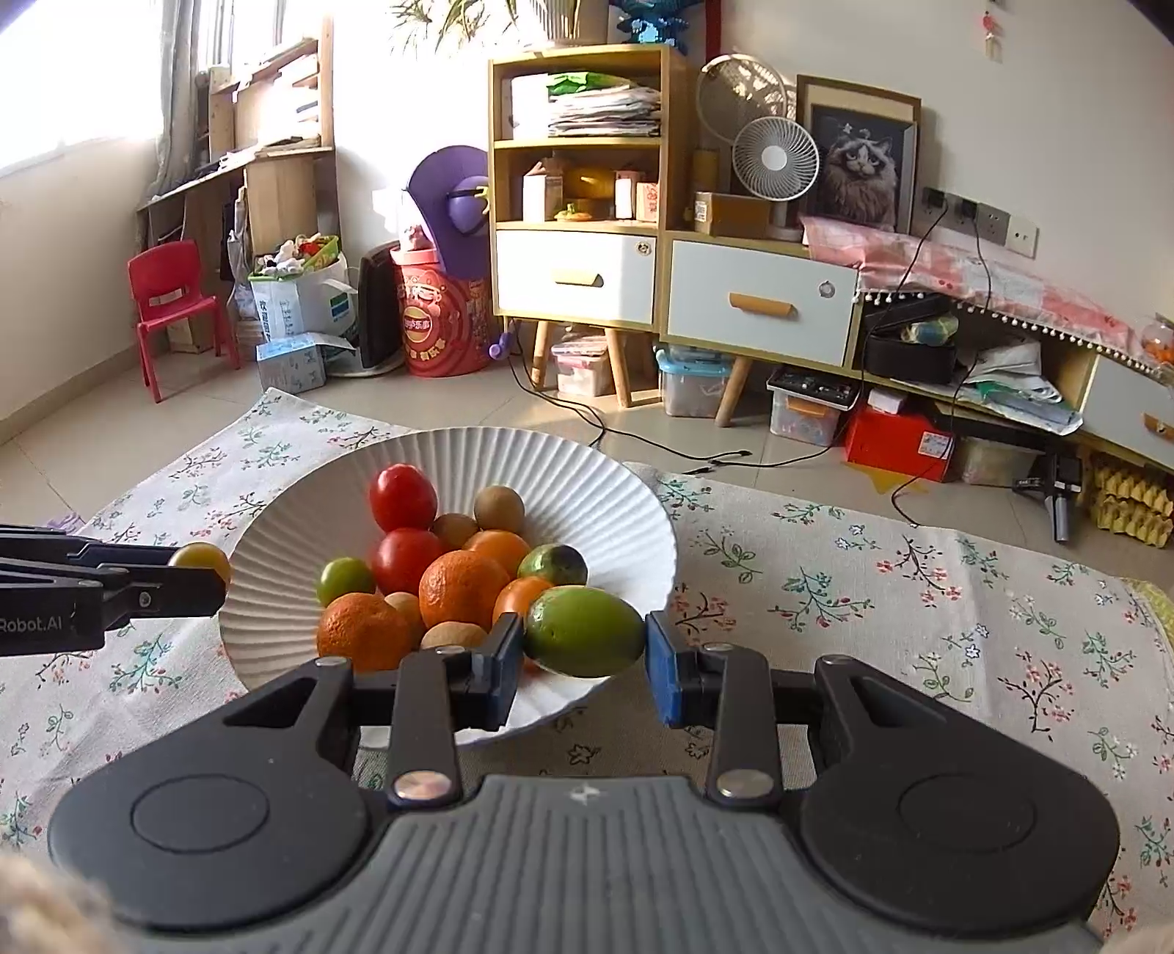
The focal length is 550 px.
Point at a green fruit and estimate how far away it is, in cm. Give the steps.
Location: (580, 630)
Edges: (581, 676), (589, 587)
Apparent size = sqrt((589 - 581)^2 + (676 - 587)^2) = 89 px
Physical size ≈ 2.3 cm
Distance = focal length * physical size / apparent size = 550 * 2.3 / 89 = 14.2 cm
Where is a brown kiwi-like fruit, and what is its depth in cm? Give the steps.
Location: (499, 508)
Edges: (474, 505), (525, 511)
Apparent size = sqrt((525 - 474)^2 + (511 - 505)^2) = 51 px
Physical size ≈ 2.6 cm
Distance = focal length * physical size / apparent size = 550 * 2.6 / 51 = 28.0 cm
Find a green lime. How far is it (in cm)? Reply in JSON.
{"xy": [344, 574], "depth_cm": 22.2}
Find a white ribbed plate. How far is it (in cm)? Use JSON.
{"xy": [585, 501], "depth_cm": 27.9}
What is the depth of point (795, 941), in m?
0.032
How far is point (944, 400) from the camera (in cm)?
87.2
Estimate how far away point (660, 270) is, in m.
0.990
